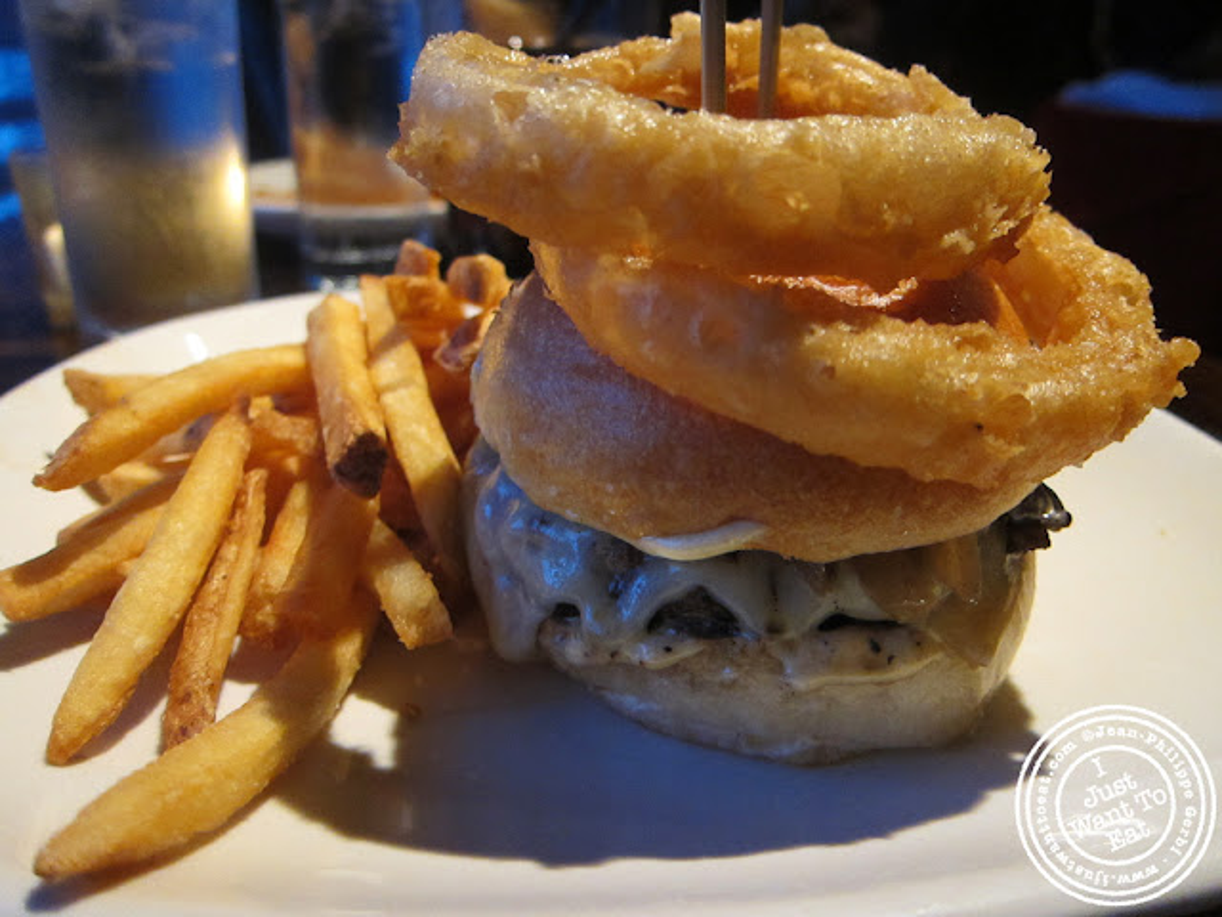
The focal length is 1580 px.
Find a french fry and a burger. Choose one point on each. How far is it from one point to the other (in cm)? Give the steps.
French fry: pixel (153, 589), depth ≈ 29.1 cm
Burger: pixel (743, 461), depth ≈ 27.4 cm
Offset across the image ≈ 11.0 cm
Depth offset = 29.1 − 27.4 = 1.7 cm
Straight-line distance = √(offset across the image² + depth offset²) = √(11.0² + 1.7²) = 11.1 cm
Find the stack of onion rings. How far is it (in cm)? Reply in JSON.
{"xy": [806, 251], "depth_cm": 25.5}
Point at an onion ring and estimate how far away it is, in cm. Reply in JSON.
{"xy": [896, 354], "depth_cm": 25.3}
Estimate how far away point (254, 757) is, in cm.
26.8
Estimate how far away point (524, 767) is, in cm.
29.2
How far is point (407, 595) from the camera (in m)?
0.295
